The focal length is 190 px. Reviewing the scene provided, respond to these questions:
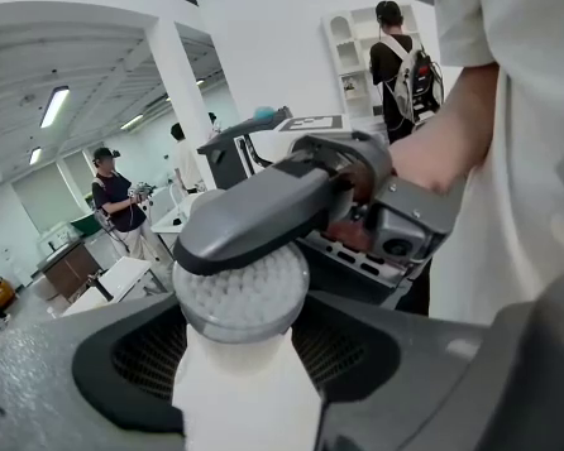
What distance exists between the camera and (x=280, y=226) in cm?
9.1

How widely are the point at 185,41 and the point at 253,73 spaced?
1.090 meters

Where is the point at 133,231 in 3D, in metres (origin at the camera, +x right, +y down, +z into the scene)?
(-1.609, 0.116, 1.709)

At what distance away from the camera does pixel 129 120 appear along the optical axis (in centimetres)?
387.2

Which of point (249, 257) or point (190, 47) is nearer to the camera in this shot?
point (249, 257)

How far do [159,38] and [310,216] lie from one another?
2319mm

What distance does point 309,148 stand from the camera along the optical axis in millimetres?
139

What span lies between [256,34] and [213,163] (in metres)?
1.947

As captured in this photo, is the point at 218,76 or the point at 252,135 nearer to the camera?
the point at 252,135

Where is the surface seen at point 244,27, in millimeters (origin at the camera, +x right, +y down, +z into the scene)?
(-345, -2485, 1615)

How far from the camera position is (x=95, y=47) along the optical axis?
36.96 inches

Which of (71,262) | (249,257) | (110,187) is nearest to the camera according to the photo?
(249,257)

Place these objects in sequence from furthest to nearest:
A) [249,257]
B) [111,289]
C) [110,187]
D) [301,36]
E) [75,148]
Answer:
[75,148] > [301,36] > [110,187] > [111,289] > [249,257]

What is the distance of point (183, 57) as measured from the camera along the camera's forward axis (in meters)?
1.309

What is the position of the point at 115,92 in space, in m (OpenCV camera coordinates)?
(-3.266, -2.644, 2.342)

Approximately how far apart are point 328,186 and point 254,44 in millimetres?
2792

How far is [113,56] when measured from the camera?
130.8 cm

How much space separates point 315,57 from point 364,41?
0.587 m

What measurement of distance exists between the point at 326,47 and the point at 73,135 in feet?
19.692

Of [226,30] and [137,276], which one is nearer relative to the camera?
[137,276]

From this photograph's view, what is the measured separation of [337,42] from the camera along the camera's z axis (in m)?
1.465

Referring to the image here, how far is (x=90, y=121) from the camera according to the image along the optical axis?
2796 millimetres

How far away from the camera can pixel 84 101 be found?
191.1 centimetres
